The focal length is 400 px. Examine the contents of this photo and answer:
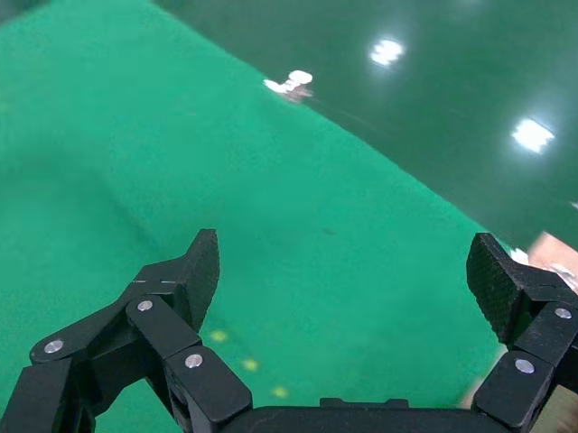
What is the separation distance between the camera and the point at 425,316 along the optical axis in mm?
464

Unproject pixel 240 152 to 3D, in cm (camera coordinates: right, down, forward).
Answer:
(-7.5, -10.2, 63.2)

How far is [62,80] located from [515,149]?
0.822 m

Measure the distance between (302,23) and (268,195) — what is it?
37.7cm

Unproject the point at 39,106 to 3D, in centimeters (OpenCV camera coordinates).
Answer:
(-46.4, -20.5, 77.1)

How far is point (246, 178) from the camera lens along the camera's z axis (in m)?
0.611

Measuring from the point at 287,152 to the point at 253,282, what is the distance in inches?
8.53

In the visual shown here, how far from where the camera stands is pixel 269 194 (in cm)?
59.8

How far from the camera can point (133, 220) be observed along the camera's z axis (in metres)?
0.605

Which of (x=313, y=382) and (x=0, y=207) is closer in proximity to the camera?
(x=313, y=382)

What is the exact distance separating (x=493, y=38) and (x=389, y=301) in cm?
49.8

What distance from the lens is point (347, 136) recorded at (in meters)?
0.617

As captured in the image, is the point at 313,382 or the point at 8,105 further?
the point at 8,105

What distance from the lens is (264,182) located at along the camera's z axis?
60.8cm

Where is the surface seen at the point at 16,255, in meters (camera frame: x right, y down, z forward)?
(-0.390, 0.057, 0.596)

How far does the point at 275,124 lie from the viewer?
647 millimetres

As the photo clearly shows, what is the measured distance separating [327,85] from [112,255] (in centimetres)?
43.2

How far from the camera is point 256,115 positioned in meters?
0.662

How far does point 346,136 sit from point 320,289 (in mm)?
250

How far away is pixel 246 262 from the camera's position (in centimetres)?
54.7

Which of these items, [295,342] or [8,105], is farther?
[8,105]
